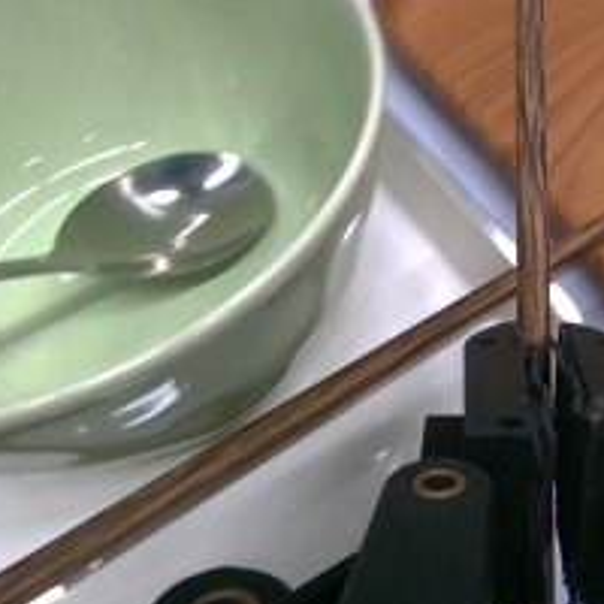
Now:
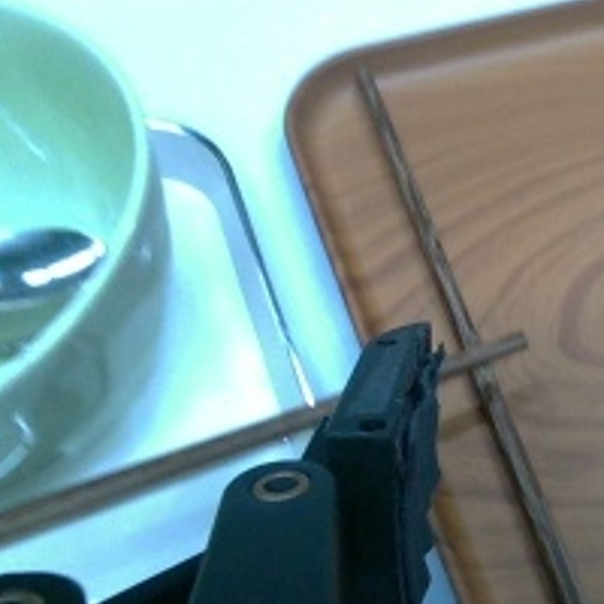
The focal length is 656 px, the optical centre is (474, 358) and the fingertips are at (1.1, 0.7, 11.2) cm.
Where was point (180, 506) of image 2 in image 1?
[401, 399]
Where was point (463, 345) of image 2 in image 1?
out of view
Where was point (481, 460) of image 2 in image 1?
out of view
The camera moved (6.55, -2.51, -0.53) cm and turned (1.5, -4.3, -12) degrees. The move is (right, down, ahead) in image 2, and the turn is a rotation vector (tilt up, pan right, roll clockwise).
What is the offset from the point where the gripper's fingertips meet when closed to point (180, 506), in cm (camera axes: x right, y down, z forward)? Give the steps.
In image 1: (401, 399)
Lens distortion: small
With the camera's turn undone = (401, 399) rotated by (-1.5, 4.3, 12) degrees = (441, 405)
Shift in x = 441 - 180 = 261 px
Pixels from centre = 441 - 474 = -33 px
Depth = (focal length * move right - pixels from centre * move ahead) / shift = (656 * 6.55 - (-33) * (-0.53)) / 261 = (4296.8 - 17.49) / 261 = 4279.31 / 261 = 16.4 cm
Right of the camera = (x - centre x) * depth / focal length = (180 - 474) * 16.4 / 656 = -7.3 cm
Down from the camera = (y - centre y) * depth / focal length = (506 - 358) * 16.4 / 656 = 3.7 cm
Offset = (right, down, depth) - fingertips = (-7.3, 3.7, 16.4) - (1.1, 0.7, 11.2) = (-8.4, 3.0, 5.2) cm
If I closed now, would that point be between the fingertips? no
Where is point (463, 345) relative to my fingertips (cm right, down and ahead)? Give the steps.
In image 1: out of view, so can't triangulate
Estimated depth ~ 17.9 cm
Right of the camera = (x - centre x) * depth / focal length = (463 - 474) * 17.9 / 656 = -0.3 cm
Down from the camera = (y - centre y) * depth / focal length = (345 - 358) * 17.9 / 656 = -0.4 cm
Offset = (right, down, depth) - fingertips = (-0.3, -0.4, 17.9) - (1.1, 0.7, 11.2) = (-1.4, -1.1, 6.7) cm
If I closed now, would that point be between the fingertips? no
